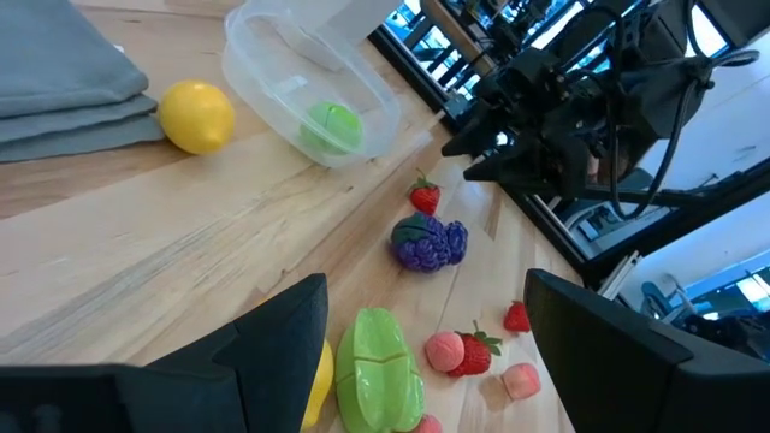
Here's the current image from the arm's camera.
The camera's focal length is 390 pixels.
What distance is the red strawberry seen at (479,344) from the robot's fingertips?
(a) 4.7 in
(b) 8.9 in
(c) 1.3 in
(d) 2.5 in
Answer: b
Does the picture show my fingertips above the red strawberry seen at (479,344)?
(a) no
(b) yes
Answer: b
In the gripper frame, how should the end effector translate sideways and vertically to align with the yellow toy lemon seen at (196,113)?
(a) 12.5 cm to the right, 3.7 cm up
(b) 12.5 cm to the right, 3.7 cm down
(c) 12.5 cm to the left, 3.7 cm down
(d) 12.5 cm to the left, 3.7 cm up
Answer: d
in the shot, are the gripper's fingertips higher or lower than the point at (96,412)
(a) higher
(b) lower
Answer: a
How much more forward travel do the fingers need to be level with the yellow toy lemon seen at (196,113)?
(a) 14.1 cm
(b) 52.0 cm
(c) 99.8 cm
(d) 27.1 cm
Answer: a
